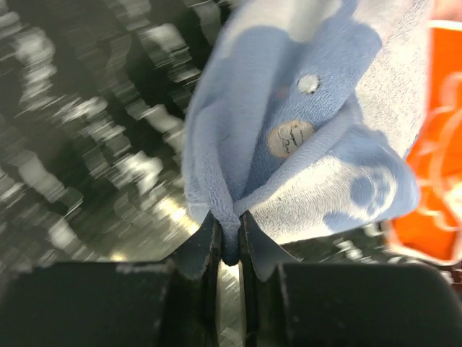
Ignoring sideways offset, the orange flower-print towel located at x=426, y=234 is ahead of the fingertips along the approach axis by 6.1 centimetres.
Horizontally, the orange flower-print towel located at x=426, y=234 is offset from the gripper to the right.
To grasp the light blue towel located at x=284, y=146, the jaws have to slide right.
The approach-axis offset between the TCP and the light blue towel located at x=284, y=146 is 5.7 centimetres.
